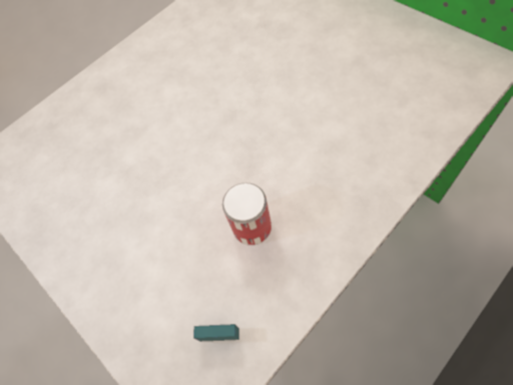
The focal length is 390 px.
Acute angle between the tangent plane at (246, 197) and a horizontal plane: 0°
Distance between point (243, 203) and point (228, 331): 7.9 inches
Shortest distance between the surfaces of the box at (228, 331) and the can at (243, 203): 5.7 inches
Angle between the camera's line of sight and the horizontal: 62°
